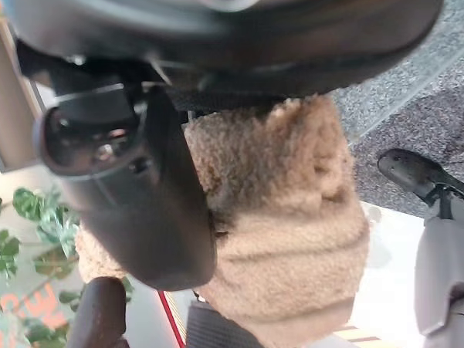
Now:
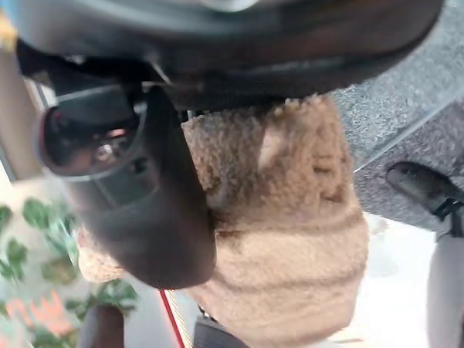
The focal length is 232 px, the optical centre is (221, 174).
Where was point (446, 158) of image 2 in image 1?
[437, 145]
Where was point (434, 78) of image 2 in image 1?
[427, 65]
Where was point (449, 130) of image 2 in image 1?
[440, 118]
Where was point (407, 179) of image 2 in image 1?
[398, 166]
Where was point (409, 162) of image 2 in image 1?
[401, 149]
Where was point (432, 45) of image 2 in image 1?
hidden
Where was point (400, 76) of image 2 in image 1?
hidden
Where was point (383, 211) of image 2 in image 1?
[374, 199]
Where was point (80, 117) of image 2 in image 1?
on the gripper
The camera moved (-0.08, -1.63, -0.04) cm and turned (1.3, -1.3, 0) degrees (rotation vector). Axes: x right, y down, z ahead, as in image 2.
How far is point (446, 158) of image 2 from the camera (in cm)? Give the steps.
In image 1: (437, 145)
Lens distortion: small
Without the rotation = (437, 145) rotated by (-1.3, 1.3, 0) degrees = (446, 150)
Shift in y = 150 - 158 = -8 px, too small to triangulate
Estimated depth ≈ 44.9 cm
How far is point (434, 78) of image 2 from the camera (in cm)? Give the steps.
In image 1: (427, 65)
Lens distortion: small
Without the rotation = (427, 65) rotated by (-1.3, 1.3, 0) degrees = (434, 69)
Shift in y = 69 - 78 = -9 px, too small to triangulate
Estimated depth ≈ 41.6 cm
